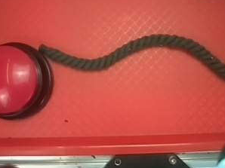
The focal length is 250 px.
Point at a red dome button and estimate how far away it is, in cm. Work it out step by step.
Location: (7, 78)
Edges: (12, 44), (12, 118)
Span in the image = 118 - 44 = 74 px
True span ≈ 8.0 cm
Distance = focal length × true span / span in the image = 250 × 8.0 / 74 = 27.0 cm
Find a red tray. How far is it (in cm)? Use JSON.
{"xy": [125, 125], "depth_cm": 28.8}
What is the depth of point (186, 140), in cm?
27.6
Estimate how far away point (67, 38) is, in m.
0.292
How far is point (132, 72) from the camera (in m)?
0.292
